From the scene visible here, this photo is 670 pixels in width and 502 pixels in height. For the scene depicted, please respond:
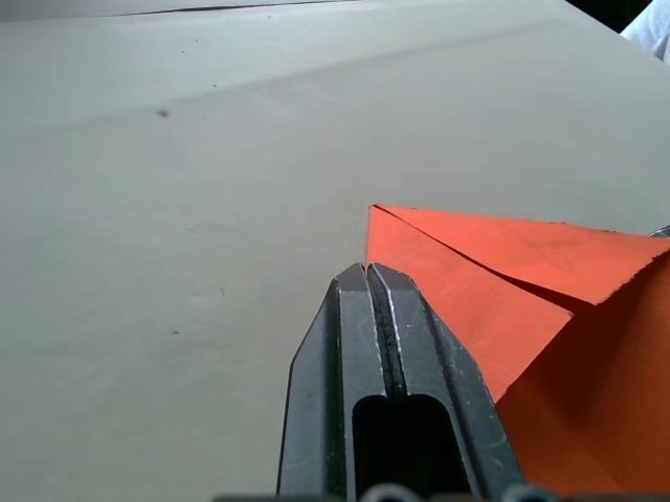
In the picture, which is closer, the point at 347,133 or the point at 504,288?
the point at 504,288

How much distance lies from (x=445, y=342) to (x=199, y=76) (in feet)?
0.50

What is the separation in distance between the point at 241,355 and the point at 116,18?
0.17 metres

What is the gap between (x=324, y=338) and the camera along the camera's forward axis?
6.8 centimetres

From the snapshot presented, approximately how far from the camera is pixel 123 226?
0.11 metres

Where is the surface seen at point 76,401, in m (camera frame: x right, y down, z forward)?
(-0.052, 0.031, 0.082)

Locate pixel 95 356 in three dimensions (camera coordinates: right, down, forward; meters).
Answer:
(-0.052, 0.023, 0.089)

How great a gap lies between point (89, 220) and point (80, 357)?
4.0 centimetres

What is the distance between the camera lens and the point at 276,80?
180 millimetres

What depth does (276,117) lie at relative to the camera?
163mm

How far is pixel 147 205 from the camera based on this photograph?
11.9cm

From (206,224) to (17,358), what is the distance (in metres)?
0.06

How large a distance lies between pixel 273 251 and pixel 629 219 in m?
0.15

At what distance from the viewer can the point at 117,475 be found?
0.249 ft

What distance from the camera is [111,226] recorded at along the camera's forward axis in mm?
111

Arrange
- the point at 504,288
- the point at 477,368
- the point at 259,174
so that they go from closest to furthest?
the point at 477,368 < the point at 504,288 < the point at 259,174

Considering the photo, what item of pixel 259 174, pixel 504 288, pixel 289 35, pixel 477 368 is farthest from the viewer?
pixel 289 35

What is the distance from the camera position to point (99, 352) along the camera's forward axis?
0.294ft

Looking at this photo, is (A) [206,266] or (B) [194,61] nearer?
(A) [206,266]

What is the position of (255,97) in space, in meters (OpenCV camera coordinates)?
(-0.033, -0.062, 0.169)

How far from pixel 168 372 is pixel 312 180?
8.0 cm

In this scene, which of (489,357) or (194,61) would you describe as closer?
(489,357)

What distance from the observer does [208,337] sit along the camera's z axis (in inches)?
3.89
